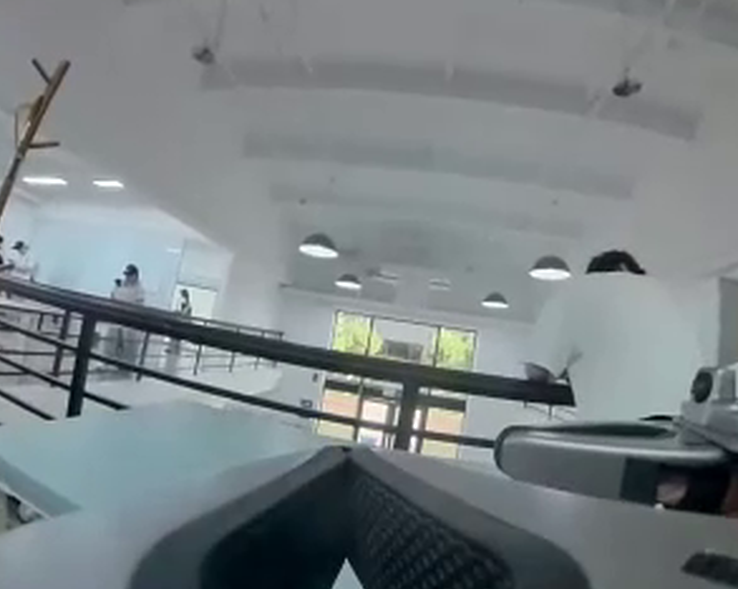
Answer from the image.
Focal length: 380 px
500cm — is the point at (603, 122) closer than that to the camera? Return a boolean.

true

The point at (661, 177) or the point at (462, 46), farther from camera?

the point at (661, 177)

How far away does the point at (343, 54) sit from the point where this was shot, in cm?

335cm

